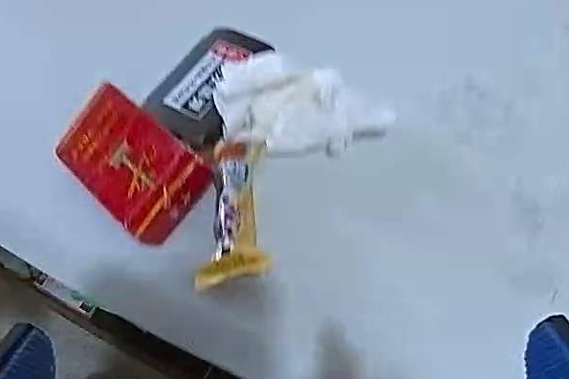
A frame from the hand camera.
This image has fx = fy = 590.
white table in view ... YES.
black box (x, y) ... 200,80
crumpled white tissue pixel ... 305,104
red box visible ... YES.
